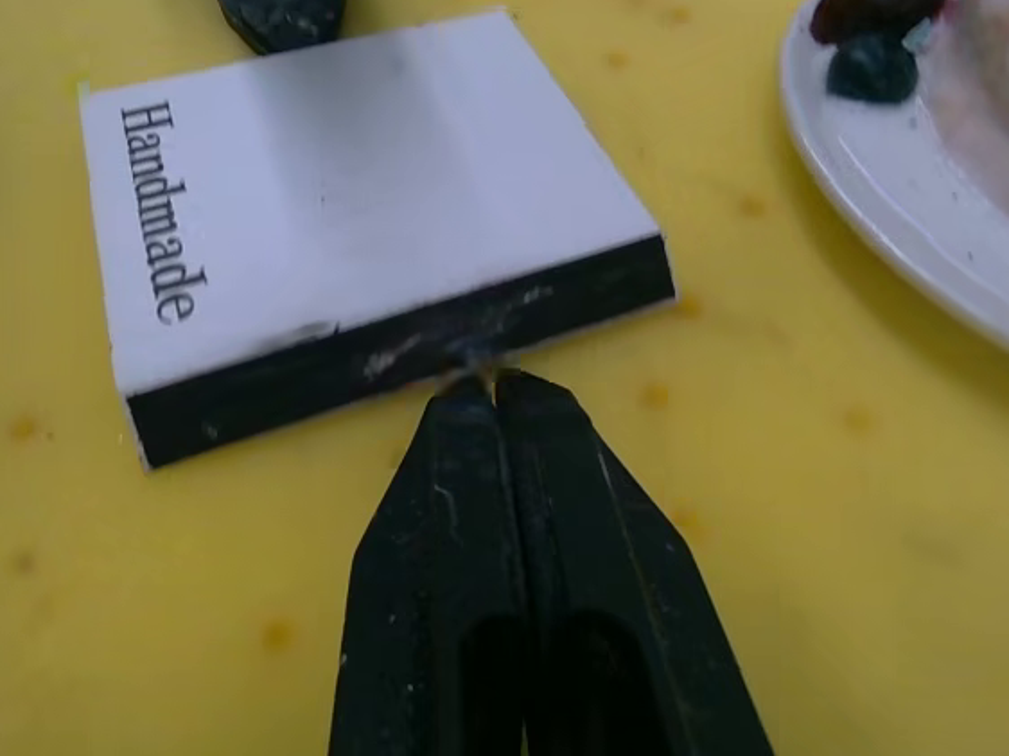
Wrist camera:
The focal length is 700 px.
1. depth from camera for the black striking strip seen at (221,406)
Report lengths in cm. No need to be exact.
About 10 cm.
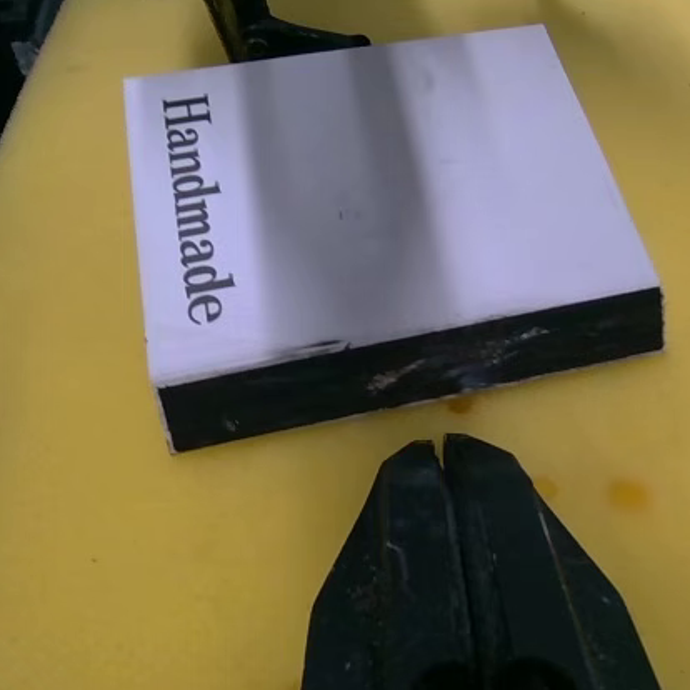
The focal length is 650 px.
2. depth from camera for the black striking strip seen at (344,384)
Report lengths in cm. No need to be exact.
About 11 cm.
